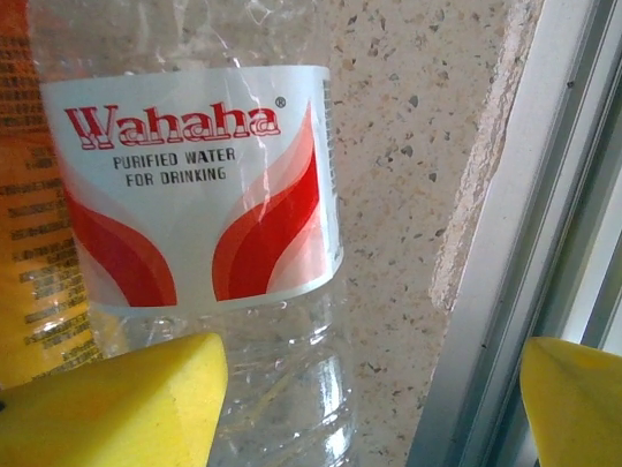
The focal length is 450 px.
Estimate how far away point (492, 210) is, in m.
0.16
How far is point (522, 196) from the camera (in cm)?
16.2
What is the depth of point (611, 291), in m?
0.17
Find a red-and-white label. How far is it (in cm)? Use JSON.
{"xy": [198, 172], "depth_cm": 8.6}
